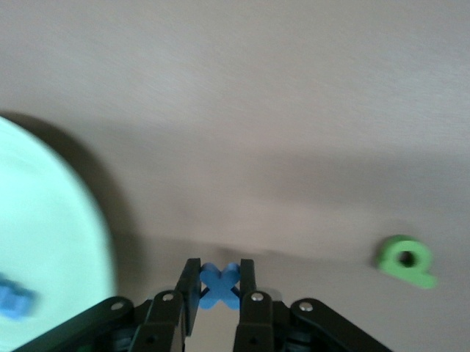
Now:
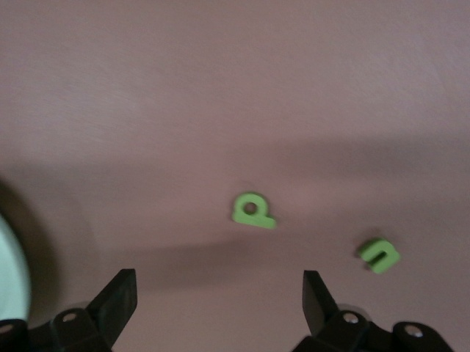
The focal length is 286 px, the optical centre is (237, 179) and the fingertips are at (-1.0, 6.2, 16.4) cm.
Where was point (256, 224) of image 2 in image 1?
[406, 278]
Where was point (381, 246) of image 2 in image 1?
out of view
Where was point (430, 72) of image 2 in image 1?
out of view
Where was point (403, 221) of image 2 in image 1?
out of view
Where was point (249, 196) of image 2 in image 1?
[410, 245]
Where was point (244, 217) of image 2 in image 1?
[393, 268]
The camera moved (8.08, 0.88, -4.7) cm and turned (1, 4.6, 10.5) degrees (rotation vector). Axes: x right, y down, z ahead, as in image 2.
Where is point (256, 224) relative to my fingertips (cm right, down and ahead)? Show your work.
Same point in image 1: (406, 278)
Lens distortion: small
With the camera's turn undone = (406, 278) rotated by (-1, -4.6, -10.5) degrees = (392, 250)
Parallax in x = 392 - 256 = 136 px
Pixels from centre = 392 - 237 = 155 px
Depth = (focal length × move right - pixels from centre × move ahead) / parallax = (286 × 8.08 - 155 × (-4.7)) / 136 = (2310.88 - (-728.5)) / 136 = 3039.38 / 136 = 22.3 cm
Right of the camera = (x - centre x) × depth / focal length = (256 - 237) × 22.3 / 286 = 1.5 cm
Down from the camera = (y - centre y) × depth / focal length = (224 - 179) × 22.3 / 286 = 3.5 cm
From the fingertips = (right, down, depth) - fingertips = (1.5, 3.5, 22.3) - (-1.0, 6.2, 16.4) = (2.5, -2.7, 5.9) cm
Would the fingertips close on that exact spot? no
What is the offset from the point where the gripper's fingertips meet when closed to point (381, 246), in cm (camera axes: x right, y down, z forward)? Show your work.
Same point in image 1: out of view, so can't triangulate
Estimated depth ≈ 21.9 cm
Right of the camera ≈ 11.2 cm
Down from the camera ≈ 5.2 cm
From the fingertips = (right, down, depth) - fingertips = (11.2, 5.2, 21.9) - (-1.0, 6.2, 16.4) = (12.2, -1.0, 5.5) cm
Would the fingertips close on that exact spot? no
